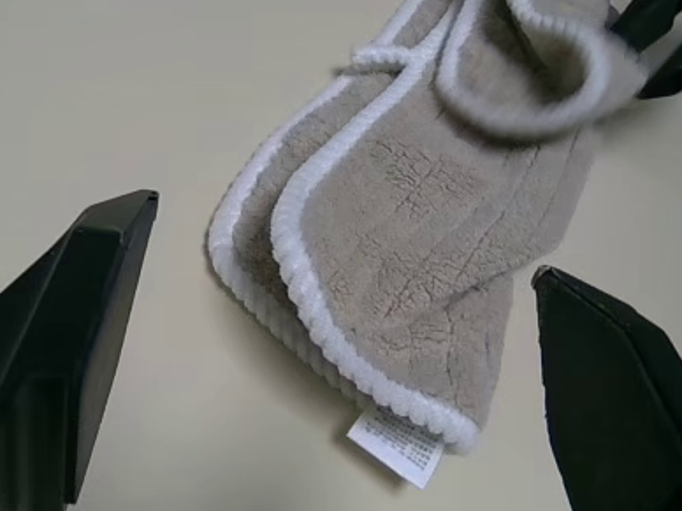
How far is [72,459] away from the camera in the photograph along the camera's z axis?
3.28 inches

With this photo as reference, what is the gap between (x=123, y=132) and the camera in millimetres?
278

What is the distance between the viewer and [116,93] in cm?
29.0

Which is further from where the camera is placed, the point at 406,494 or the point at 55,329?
the point at 406,494

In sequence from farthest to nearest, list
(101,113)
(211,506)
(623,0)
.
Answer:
1. (623,0)
2. (101,113)
3. (211,506)

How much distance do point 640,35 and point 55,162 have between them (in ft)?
0.982

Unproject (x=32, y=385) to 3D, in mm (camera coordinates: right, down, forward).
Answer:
(-34, 14, 76)

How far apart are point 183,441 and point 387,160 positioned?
14.1cm

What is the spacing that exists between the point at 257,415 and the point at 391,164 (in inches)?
4.74

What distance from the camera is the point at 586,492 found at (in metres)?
0.105

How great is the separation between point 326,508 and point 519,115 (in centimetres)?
20.0

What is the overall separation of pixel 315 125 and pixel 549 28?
13.0cm

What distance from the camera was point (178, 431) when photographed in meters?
0.216

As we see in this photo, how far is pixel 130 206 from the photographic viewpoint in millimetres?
111

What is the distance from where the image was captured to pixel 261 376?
0.766 feet

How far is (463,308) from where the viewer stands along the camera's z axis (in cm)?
26.0

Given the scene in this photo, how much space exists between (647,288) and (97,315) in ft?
0.915

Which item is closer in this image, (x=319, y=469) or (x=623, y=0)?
(x=319, y=469)

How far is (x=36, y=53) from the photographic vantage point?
291 millimetres

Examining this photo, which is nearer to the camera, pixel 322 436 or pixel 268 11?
pixel 322 436

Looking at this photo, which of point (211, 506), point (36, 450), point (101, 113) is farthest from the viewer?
point (101, 113)

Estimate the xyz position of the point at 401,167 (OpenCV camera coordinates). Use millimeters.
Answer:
(25, -37, 291)

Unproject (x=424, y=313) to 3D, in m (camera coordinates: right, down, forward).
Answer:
(0.030, 0.021, 0.254)
